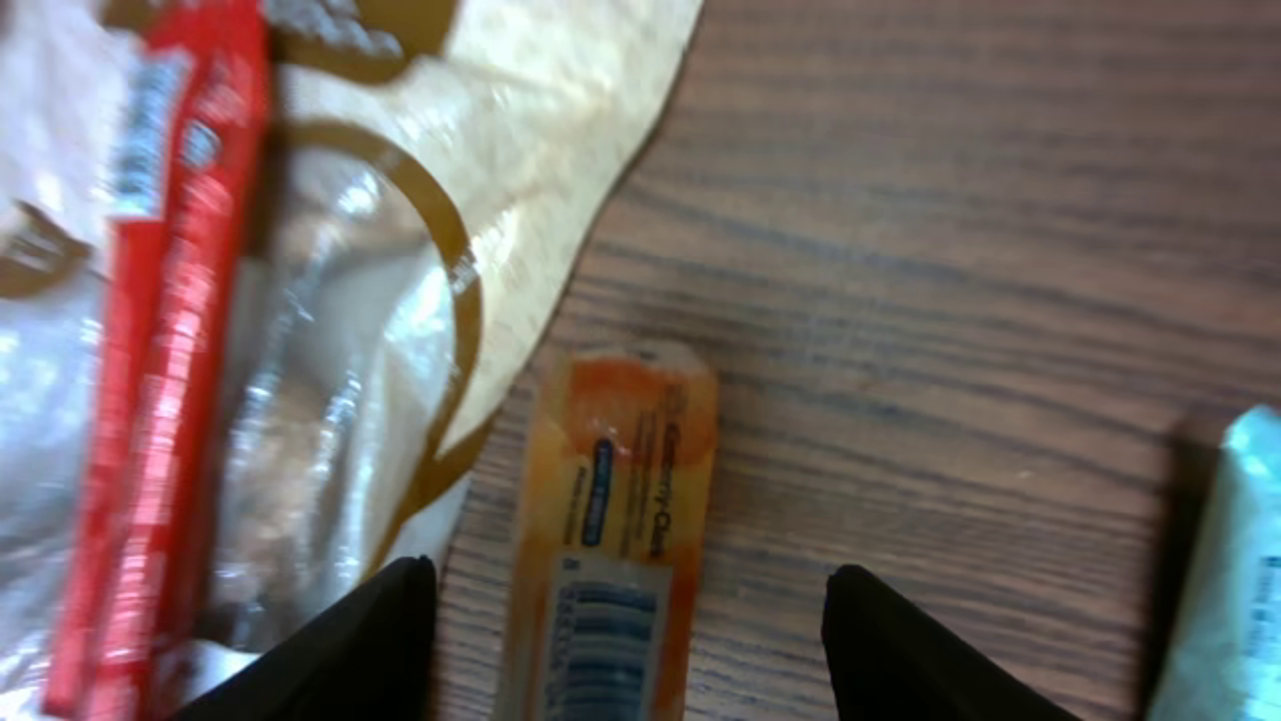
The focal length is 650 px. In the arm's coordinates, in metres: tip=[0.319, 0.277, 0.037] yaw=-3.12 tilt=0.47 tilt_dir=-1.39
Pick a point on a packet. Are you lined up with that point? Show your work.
Packet: at (611, 511)
Going straight down, the gripper lands at: (633, 596)
Gap right in the picture ≈ -0.002 m
Gap up in the picture ≈ 0.014 m
Picture right, in the arm's axes = (cos(yaw), sin(yaw)) = (cos(-3.12), sin(-3.12)) = (-1.000, -0.022)
Picture up, in the arm's axes = (-sin(yaw), cos(yaw)) = (0.022, -1.000)
Move = gap right × picture right + gap up × picture up = -0.002 × (-1.000, -0.022) + 0.014 × (0.022, -1.000) = (0.002, -0.014) m
Goal = tip + move = (0.319, 0.277) + (0.002, -0.014) = (0.321, 0.263) m
Length of the move = √(0.002² + (-0.014)²) = 0.014 m
Lined up (within 0.02 m)? 0.014 < 0.02, so yes
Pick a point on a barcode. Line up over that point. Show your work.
Barcode: at (157, 83)
Going straight down, the gripper lands at: (633, 596)
Gap right in the picture ≈ -0.086 m
Gap up in the picture ≈ 0.084 m
Picture right, in the arm's axes = (cos(yaw), sin(yaw)) = (cos(-3.12), sin(-3.12)) = (-1.000, -0.022)
Picture up, in the arm's axes = (-sin(yaw), cos(yaw)) = (0.022, -1.000)
Move = gap right × picture right + gap up × picture up = -0.086 × (-1.000, -0.022) + 0.084 × (0.022, -1.000) = (0.088, -0.082) m
Goal = tip + move = (0.319, 0.277) + (0.088, -0.082) = (0.407, 0.195) m
Length of the move = √(0.088² + (-0.082)²) = 0.120 m
Lined up already (within 0.02 m)? 0.120 ≥ 0.02, so no
